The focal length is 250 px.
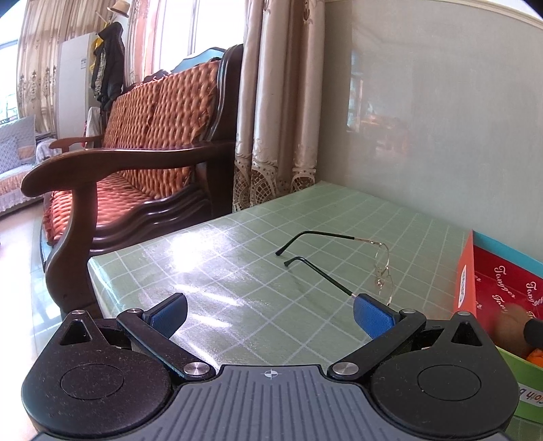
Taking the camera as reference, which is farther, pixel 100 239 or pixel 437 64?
pixel 100 239

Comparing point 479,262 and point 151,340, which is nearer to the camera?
point 151,340

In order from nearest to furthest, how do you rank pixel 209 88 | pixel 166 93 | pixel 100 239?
pixel 100 239 → pixel 209 88 → pixel 166 93

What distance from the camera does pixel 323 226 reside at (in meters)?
0.384

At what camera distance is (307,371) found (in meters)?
0.061

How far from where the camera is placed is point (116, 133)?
134.2 centimetres

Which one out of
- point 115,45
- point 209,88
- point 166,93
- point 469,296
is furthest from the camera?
point 115,45

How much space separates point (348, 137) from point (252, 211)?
359 mm

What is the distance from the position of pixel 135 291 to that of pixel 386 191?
567 mm

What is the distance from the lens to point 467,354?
5.5 cm

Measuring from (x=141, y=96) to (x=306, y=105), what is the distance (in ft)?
3.280

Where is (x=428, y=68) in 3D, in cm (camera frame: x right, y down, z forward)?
(35.1, -37.2, 39.2)

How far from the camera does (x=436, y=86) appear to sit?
15.70 inches

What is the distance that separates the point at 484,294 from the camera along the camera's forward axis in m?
0.238

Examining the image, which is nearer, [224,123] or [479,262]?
[479,262]

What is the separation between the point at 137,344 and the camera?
0.072 m

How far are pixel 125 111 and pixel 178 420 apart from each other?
5.478ft

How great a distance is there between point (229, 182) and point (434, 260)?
0.598m

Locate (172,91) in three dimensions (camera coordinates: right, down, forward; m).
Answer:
(-0.388, -0.564, 0.834)

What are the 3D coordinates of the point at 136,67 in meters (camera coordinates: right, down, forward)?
(-0.944, -1.172, 1.309)

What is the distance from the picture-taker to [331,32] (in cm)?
50.6

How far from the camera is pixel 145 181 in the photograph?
0.976 m

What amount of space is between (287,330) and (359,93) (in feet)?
1.901
